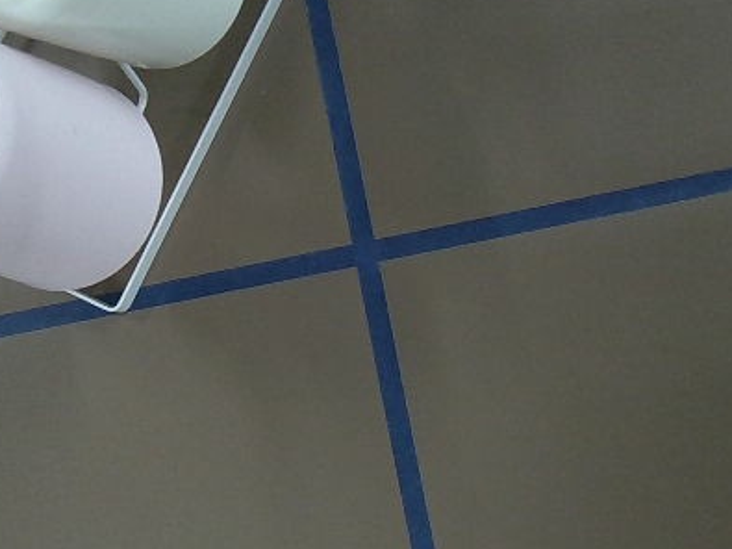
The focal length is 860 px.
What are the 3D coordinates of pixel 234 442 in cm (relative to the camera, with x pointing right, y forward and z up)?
(-5.8, 37.5, -7.4)

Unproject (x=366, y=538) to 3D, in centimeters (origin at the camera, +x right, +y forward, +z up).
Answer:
(0.0, 37.1, -11.5)

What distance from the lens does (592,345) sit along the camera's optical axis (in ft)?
1.24

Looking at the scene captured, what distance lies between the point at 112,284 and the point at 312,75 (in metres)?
0.13

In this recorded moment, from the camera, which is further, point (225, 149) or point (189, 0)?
point (225, 149)

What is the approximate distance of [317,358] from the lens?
1.239ft

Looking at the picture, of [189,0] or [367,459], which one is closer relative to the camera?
[189,0]

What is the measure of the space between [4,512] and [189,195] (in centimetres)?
16.5

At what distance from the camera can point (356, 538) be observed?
371mm

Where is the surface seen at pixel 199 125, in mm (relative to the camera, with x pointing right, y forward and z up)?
(-74, 387, 66)

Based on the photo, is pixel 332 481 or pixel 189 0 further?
pixel 332 481

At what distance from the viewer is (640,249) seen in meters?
0.38

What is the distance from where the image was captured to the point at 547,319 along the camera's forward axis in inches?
14.87

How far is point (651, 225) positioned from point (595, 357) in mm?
62

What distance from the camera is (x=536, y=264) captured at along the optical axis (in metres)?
0.38

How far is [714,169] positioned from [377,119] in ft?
0.48

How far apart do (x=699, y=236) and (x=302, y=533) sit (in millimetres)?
215

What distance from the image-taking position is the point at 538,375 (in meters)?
0.38

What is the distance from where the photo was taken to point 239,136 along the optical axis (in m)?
0.39

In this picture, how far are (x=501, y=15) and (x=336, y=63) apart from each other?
0.07 meters

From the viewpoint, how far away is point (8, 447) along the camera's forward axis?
0.38 metres
